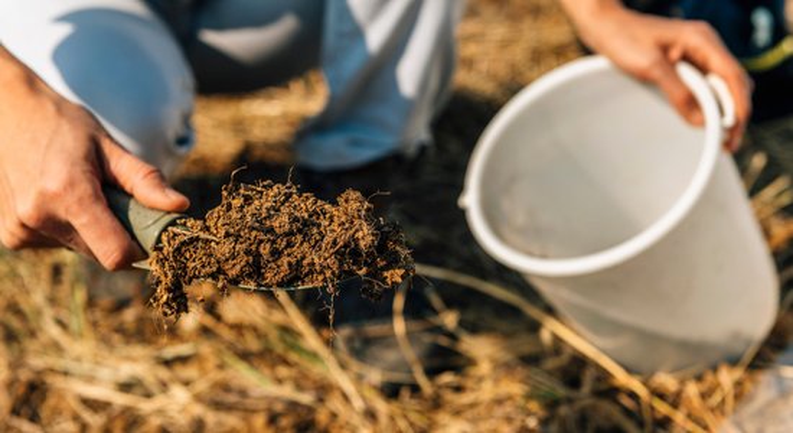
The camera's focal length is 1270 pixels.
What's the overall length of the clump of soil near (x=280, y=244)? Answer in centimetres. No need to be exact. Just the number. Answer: 17
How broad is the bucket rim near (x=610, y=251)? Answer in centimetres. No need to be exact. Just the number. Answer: 23
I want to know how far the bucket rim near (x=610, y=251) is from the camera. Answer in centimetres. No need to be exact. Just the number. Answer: 104
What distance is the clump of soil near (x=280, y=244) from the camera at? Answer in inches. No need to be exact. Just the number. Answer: 34
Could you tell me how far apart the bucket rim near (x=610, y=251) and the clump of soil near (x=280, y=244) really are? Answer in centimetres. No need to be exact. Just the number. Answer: 31
